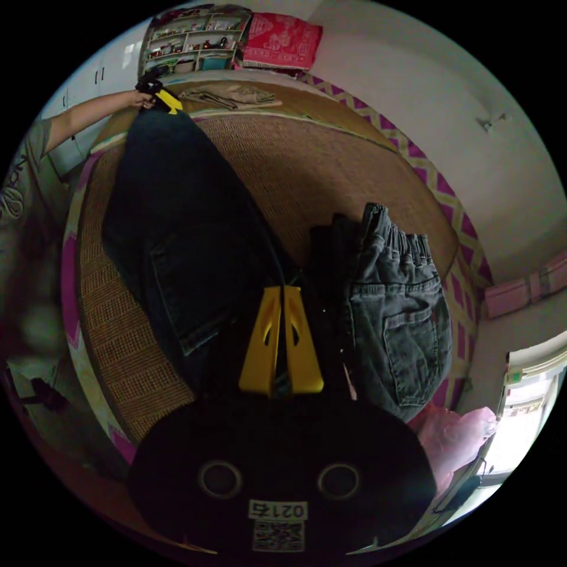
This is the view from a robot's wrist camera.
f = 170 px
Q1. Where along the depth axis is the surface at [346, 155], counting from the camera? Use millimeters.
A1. Its depth is about 642 mm.

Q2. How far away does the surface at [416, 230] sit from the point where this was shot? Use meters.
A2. It's about 0.658 m away.

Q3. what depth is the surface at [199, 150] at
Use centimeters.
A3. It's 36.9 cm away.

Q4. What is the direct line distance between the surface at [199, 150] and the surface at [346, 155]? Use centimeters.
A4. roughly 67.0 cm

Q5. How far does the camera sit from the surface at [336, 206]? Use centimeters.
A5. Somewhere near 48.3 cm.

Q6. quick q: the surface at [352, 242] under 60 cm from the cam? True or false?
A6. True

